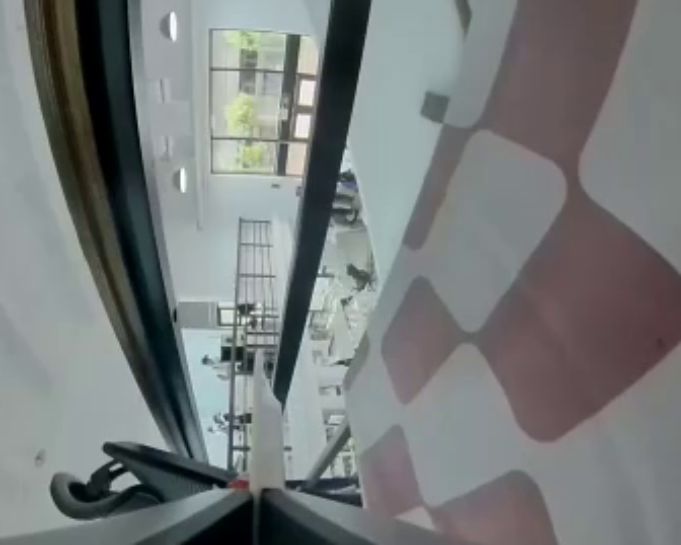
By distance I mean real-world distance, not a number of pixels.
From the spot at (527, 246) to the spot at (509, 479) it is 10.6 cm.
Looking through the camera, the spot at (527, 246) is about 14.0 cm away.
Of the pair the spot at (153, 213) and the spot at (525, 460), the one farther out is the spot at (153, 213).
